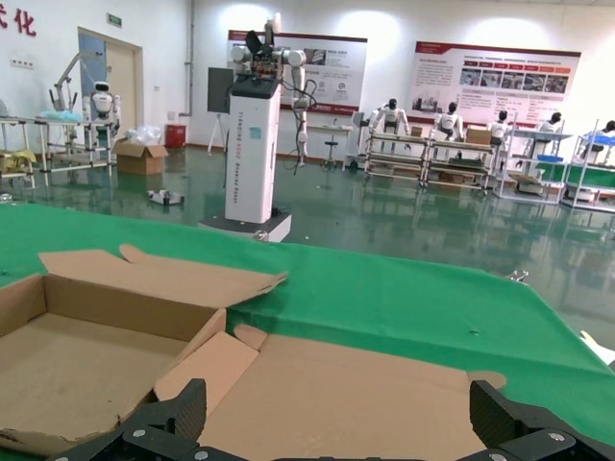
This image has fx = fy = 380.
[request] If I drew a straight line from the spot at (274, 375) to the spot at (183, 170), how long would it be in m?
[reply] roughly 5.46 meters
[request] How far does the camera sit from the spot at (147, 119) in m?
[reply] roughly 6.30 meters
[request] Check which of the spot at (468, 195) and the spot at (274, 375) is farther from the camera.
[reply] the spot at (468, 195)
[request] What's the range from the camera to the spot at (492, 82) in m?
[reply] roughly 6.05 meters
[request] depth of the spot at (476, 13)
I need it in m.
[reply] roughly 5.90 meters
